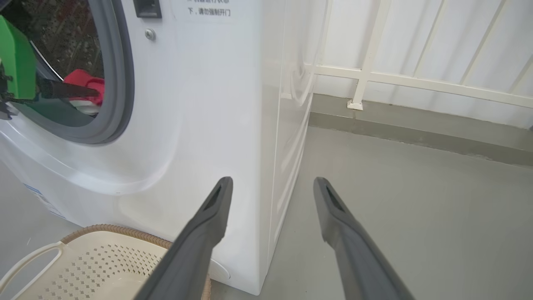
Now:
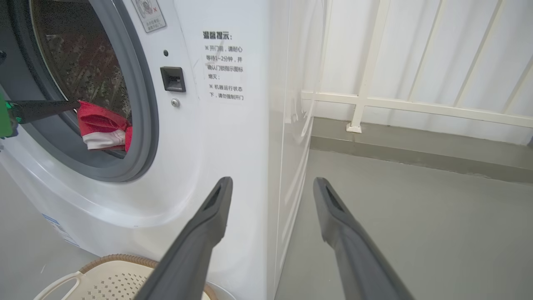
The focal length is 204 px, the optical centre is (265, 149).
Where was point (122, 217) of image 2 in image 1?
[103, 184]
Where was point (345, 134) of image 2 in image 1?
[346, 111]
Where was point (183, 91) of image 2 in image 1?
[158, 16]
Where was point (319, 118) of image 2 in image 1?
[319, 95]
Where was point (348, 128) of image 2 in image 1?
[349, 105]
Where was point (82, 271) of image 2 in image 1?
[64, 241]
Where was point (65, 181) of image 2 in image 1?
[41, 145]
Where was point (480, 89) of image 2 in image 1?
[489, 68]
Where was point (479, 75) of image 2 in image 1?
[490, 52]
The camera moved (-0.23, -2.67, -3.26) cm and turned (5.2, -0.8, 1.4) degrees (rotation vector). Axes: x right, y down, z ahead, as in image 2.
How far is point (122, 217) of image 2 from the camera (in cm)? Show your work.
In image 1: (103, 184)
Lens distortion: small
Corrected for the turn = (103, 184) rotated by (-5.2, 0.8, -1.4) degrees = (105, 207)
Parallax in x = 105 − 122 = -17 px
Pixels from centre = 105 − 265 = -160 px
Depth = (focal length × move right − pixels from centre × move ahead) ÷ parallax = (204 × (-0.23) − (-160) × (-3.26)) ÷ (-17) = (-46.92 − 521.6) ÷ (-17) = -568.52 ÷ (-17) = 33.4 cm
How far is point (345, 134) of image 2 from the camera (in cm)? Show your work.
In image 1: (346, 111)
Lens distortion: small
Corrected for the turn = (346, 111) rotated by (-5.2, 0.8, -1.4) degrees = (348, 128)
Parallax in y = 128 − 134 = -6 px, too small to triangulate
Depth by eye ≈ 95.8 cm
